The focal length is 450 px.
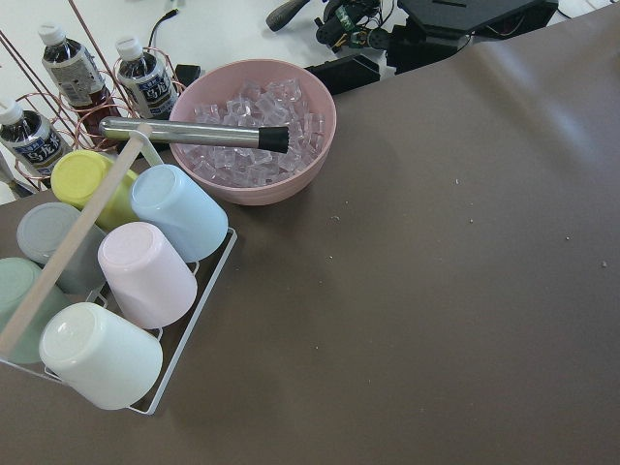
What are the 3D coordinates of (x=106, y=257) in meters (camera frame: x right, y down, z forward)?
(-0.172, 0.019, 0.379)

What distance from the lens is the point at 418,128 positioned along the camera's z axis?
0.623 meters

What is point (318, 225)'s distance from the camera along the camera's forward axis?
1.837 ft

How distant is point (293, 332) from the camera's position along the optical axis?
0.499 m

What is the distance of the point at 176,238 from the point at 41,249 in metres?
0.114

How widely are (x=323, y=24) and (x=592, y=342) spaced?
64.8 centimetres

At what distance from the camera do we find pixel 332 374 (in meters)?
0.476

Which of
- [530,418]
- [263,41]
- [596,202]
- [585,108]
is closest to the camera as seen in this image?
[530,418]

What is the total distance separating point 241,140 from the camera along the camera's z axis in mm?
506

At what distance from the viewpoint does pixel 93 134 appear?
0.710m

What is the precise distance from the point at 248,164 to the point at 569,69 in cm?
49.5

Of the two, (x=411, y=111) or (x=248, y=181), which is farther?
(x=411, y=111)

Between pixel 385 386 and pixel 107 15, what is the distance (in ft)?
3.029

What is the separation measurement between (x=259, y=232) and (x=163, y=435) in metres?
0.245

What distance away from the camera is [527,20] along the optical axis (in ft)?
2.441

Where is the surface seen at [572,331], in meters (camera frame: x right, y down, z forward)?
(0.282, 0.104, 0.486)

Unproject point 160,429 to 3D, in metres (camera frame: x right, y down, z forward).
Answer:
(-0.153, 0.198, 0.459)

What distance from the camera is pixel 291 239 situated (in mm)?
552

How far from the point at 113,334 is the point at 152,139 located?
22.7 centimetres

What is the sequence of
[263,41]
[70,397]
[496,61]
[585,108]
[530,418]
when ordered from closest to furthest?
[530,418] → [70,397] → [585,108] → [496,61] → [263,41]

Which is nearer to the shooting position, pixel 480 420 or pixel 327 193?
pixel 480 420

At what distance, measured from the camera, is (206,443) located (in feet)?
1.479

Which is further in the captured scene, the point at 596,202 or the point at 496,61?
the point at 496,61
